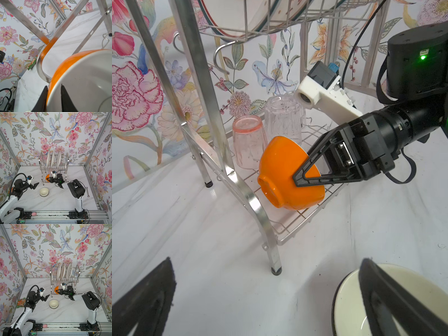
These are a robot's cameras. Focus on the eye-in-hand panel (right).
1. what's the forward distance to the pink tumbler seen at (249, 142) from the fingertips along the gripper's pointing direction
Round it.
Close to 26 cm.
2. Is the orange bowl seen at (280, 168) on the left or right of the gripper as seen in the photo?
Right!
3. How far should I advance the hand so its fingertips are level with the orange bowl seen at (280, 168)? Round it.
The orange bowl seen at (280, 168) is 16 cm ahead.
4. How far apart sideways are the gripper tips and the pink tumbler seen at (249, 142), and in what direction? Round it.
3 cm to the left, roughly.
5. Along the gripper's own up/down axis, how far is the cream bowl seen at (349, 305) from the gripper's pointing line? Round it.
Jog 15 cm down.
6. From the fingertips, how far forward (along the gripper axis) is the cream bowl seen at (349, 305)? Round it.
Close to 6 cm.
